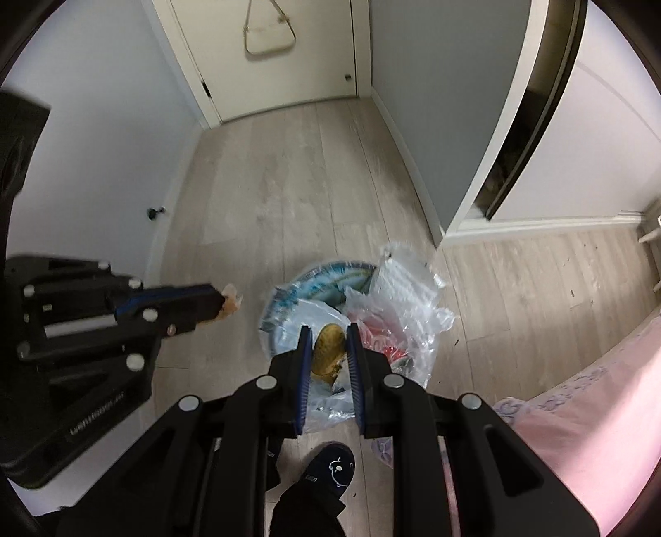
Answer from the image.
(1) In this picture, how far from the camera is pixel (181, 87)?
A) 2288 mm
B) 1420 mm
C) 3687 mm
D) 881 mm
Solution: D
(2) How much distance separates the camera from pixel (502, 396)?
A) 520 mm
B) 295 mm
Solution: A
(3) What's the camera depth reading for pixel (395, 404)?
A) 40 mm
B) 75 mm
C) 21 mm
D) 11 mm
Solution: B
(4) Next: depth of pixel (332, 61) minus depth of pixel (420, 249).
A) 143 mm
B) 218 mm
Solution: B
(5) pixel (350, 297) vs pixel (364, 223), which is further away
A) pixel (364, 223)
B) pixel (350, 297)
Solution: A
